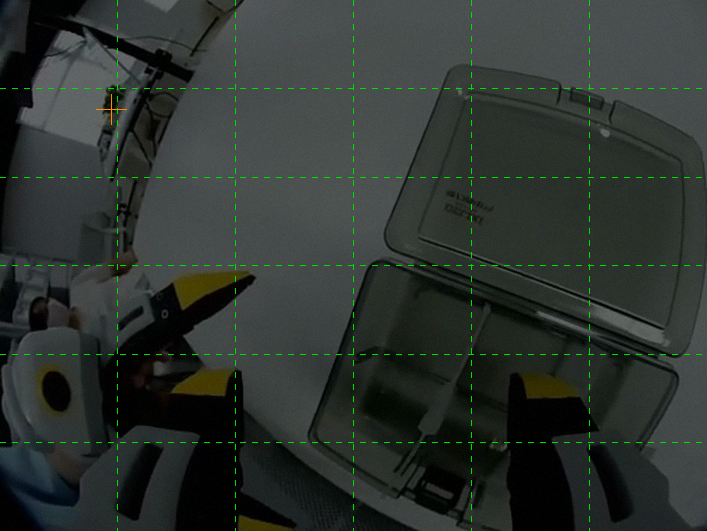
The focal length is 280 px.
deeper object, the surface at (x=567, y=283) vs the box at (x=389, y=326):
the box at (x=389, y=326)
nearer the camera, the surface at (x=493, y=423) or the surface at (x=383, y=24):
the surface at (x=493, y=423)
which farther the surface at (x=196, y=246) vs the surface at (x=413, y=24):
the surface at (x=196, y=246)
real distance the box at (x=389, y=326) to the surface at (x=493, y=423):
88 millimetres
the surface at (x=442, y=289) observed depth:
151 millimetres
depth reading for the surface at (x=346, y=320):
183 millimetres
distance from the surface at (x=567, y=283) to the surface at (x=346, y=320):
134 millimetres
